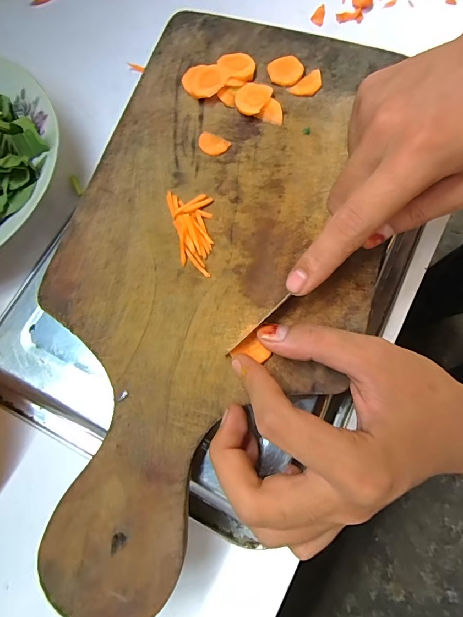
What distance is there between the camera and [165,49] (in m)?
0.262

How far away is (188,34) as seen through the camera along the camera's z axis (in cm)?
26.3

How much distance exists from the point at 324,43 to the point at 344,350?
232 mm

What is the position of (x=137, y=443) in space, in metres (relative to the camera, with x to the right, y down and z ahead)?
(-0.050, 0.071, 0.201)

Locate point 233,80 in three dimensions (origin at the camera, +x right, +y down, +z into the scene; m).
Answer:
(0.002, -0.163, 0.244)

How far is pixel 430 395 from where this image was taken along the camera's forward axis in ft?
0.586

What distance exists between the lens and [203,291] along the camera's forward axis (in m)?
0.217

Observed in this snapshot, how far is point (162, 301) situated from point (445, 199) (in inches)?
6.41

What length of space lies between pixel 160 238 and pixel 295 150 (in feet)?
0.357

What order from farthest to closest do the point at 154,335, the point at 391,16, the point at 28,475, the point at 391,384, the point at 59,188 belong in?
the point at 391,16
the point at 59,188
the point at 28,475
the point at 154,335
the point at 391,384

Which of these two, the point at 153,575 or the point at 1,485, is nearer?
the point at 153,575

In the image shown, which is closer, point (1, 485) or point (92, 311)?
point (92, 311)

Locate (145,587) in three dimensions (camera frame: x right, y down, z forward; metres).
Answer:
(-0.041, 0.134, 0.186)

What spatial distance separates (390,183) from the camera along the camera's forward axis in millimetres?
155

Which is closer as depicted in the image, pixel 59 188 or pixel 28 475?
pixel 28 475

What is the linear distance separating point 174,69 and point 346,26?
0.664 ft

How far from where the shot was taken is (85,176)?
0.307m

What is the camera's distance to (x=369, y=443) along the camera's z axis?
6.27 inches

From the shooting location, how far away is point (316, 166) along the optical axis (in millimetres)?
232

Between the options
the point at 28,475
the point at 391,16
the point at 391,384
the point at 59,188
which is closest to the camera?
the point at 391,384

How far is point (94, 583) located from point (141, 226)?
191 mm

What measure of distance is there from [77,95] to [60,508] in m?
0.335

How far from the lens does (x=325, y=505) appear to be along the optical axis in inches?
6.47
